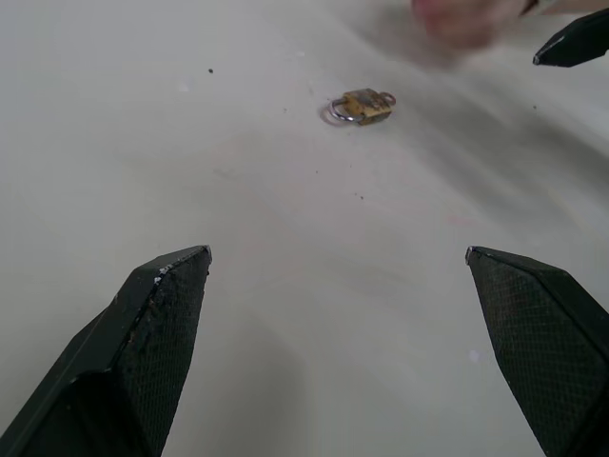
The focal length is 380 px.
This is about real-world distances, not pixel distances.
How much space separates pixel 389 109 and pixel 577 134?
15.6 cm

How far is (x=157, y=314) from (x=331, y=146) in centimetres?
15.7

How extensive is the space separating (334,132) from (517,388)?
16.5cm

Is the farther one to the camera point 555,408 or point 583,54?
point 583,54

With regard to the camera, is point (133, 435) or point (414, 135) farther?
point (414, 135)

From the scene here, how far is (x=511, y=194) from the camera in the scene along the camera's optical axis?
0.730 feet

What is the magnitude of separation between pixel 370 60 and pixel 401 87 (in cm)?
3.2

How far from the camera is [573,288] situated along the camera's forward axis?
7.0cm

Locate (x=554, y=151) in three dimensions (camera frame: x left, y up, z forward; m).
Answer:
(-0.173, 0.054, 0.258)

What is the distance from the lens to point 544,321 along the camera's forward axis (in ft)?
0.230

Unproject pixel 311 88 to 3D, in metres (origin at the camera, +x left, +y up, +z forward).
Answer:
(-0.004, 0.088, 0.232)

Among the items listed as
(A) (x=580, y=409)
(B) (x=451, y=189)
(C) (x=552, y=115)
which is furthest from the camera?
(C) (x=552, y=115)

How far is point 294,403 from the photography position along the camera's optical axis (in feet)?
0.384

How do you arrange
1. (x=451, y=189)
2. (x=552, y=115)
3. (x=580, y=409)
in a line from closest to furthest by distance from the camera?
(x=580, y=409), (x=451, y=189), (x=552, y=115)

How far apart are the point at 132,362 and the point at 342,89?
0.218 meters

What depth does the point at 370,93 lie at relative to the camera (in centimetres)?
23.5

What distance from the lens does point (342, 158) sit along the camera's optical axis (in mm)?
203

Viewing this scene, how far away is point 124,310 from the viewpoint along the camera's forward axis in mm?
65

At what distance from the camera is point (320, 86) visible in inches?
9.29

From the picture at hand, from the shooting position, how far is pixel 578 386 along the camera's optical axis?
62 mm

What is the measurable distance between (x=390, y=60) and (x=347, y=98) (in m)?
0.074

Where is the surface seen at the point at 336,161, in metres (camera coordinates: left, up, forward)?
(-0.017, 0.037, 0.200)
